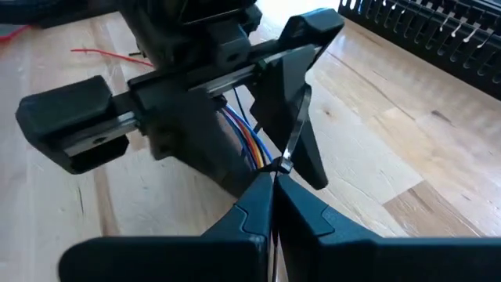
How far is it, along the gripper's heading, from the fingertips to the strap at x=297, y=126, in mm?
31 mm.

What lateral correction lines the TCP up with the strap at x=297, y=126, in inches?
Right: 0.5 in.

